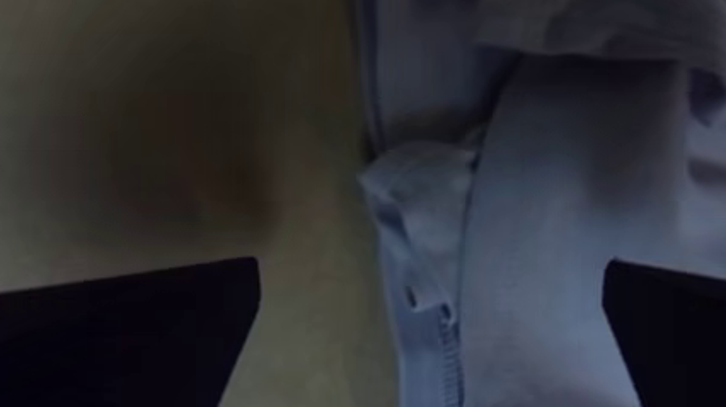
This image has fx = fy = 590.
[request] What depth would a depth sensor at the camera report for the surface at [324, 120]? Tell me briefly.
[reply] In camera coordinates, the surface at [324, 120] has a depth of 14.3 cm.
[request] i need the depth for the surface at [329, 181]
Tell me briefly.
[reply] The surface at [329, 181] is at a depth of 14.3 cm.
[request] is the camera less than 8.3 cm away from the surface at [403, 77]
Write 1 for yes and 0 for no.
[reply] 0
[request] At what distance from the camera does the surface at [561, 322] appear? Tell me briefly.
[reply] From the viewpoint of this photo, the surface at [561, 322] is 13.6 cm away.
